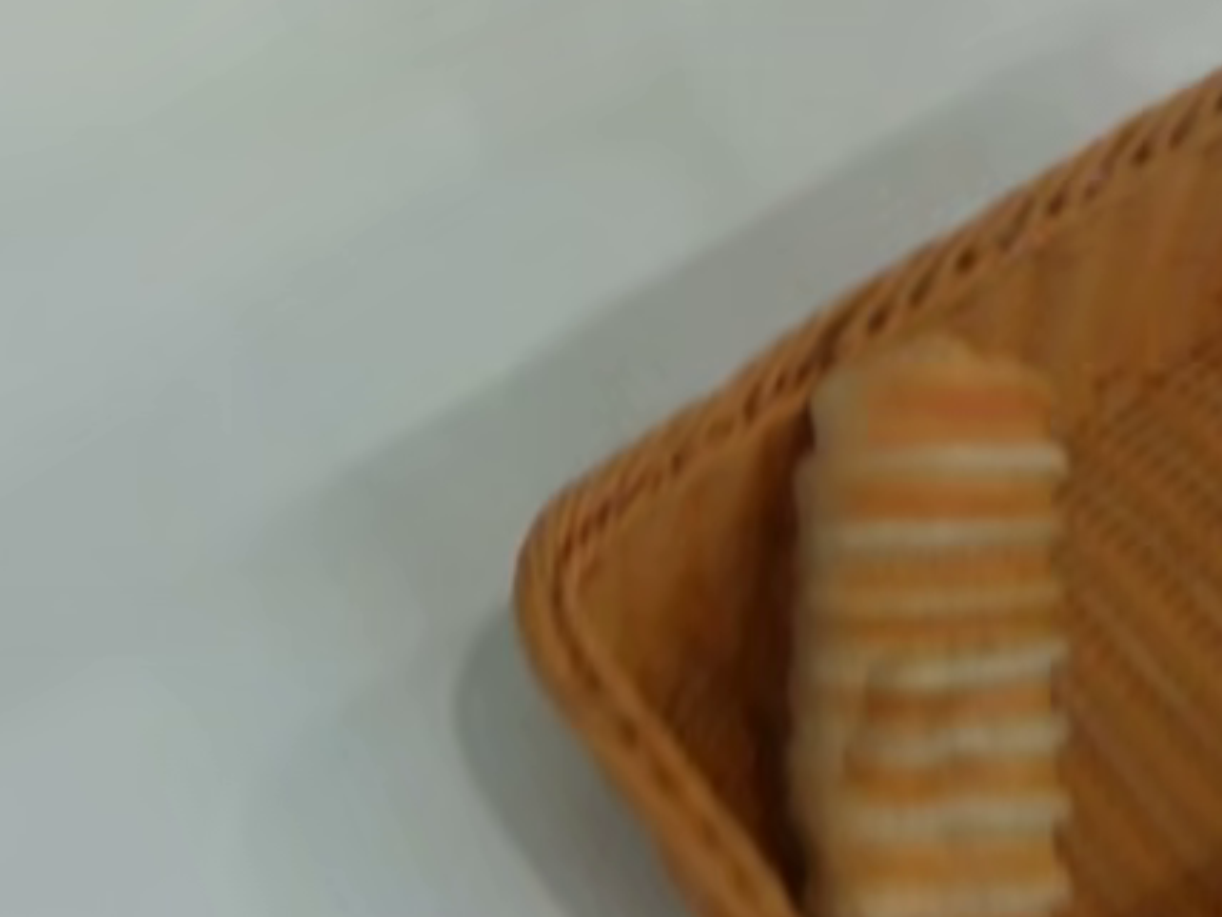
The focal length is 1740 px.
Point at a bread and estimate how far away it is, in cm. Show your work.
Position in the image: (932, 669)
Opposite edges: (791, 668), (1057, 665)
Apparent size = √((1057 − 791)² + (668 − 665)²) = 266 px
Real size ≈ 6.0 cm
Distance from the camera = focal length × real size ÷ apparent size = 1740 × 6.0 ÷ 266 = 39.2 cm
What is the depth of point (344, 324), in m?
0.48
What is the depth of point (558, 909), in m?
0.44
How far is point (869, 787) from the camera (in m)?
0.39
